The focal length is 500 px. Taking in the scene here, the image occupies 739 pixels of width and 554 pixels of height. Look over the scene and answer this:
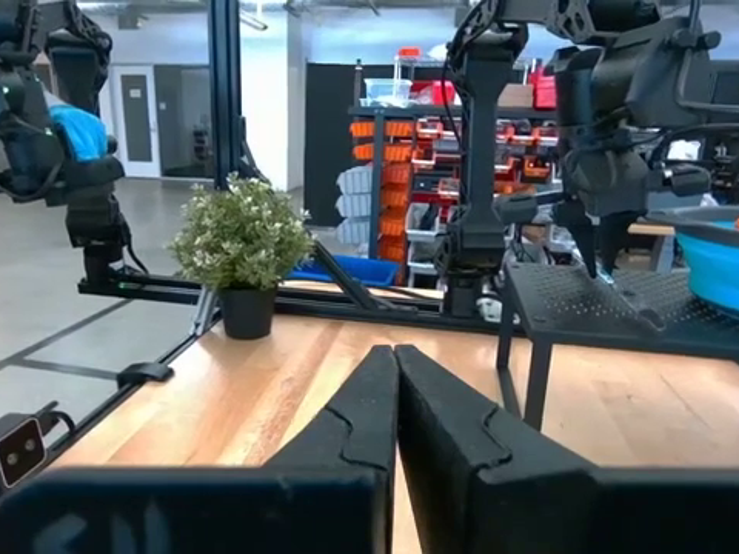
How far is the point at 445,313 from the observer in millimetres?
758

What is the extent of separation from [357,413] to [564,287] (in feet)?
1.604

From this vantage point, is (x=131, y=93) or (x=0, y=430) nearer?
(x=0, y=430)

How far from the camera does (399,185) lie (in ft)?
8.842

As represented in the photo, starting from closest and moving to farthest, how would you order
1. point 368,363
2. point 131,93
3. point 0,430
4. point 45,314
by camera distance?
point 368,363 → point 0,430 → point 45,314 → point 131,93

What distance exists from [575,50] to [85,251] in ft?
2.498

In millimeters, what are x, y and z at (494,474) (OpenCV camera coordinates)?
(14, 22, 56)

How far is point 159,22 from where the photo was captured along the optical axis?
4.559 m

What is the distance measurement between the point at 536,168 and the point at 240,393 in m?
1.992

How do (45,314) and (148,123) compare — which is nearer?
(45,314)

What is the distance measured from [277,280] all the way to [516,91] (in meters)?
1.863

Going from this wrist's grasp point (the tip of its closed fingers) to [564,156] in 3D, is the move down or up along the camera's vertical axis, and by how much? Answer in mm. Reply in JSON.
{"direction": "up", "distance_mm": 135}

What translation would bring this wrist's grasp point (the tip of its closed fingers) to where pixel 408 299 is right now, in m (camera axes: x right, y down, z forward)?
(0.058, 0.017, 0.704)

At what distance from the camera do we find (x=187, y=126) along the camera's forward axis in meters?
4.775

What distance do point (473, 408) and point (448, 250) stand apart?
26.03 inches

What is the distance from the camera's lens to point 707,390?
1.987 feet

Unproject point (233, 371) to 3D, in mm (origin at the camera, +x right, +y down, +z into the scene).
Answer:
(-166, 115, 593)

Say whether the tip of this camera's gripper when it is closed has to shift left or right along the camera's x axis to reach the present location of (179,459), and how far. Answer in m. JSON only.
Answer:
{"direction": "left", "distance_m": 0.174}

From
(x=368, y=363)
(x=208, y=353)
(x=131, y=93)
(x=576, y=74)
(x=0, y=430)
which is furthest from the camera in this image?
(x=131, y=93)

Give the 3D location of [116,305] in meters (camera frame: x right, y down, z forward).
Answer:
(-1.549, 0.174, 2.943)

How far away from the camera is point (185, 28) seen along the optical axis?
456.0cm

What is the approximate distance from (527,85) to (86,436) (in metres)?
2.161

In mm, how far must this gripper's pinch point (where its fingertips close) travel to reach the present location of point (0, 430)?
406

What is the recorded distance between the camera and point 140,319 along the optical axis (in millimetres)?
2798

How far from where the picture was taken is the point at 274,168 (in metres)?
4.991

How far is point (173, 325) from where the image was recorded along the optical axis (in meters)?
2.761

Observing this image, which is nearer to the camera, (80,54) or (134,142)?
(80,54)
